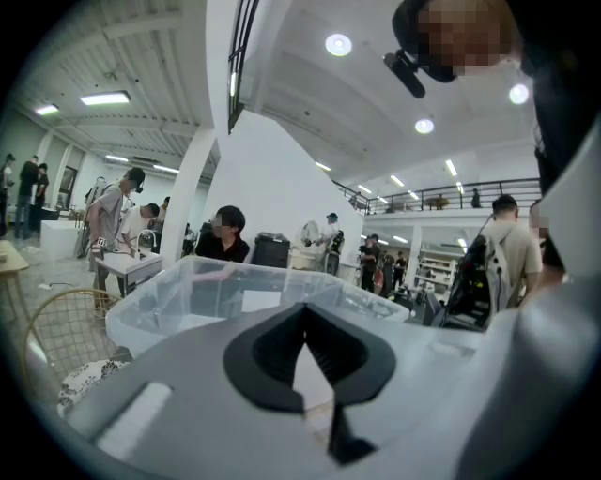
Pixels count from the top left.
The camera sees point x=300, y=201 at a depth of 11 ft.
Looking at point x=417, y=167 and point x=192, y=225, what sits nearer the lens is point x=192, y=225.
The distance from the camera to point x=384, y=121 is 13 ft.
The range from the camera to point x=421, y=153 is 15 ft.
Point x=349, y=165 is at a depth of 24 ft.
